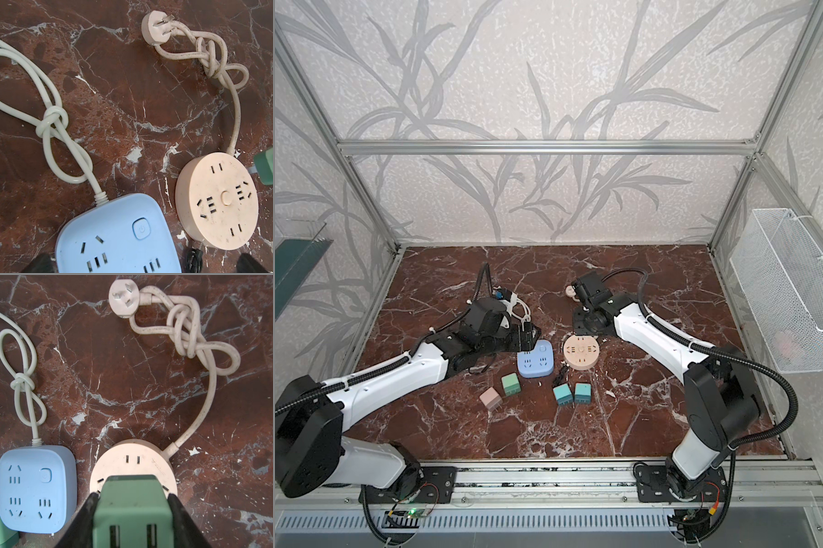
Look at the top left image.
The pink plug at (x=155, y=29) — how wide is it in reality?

0.033 m

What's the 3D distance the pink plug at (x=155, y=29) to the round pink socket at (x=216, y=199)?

0.202 m

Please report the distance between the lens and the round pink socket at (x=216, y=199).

0.234 m

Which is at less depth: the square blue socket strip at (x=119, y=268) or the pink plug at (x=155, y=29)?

The square blue socket strip

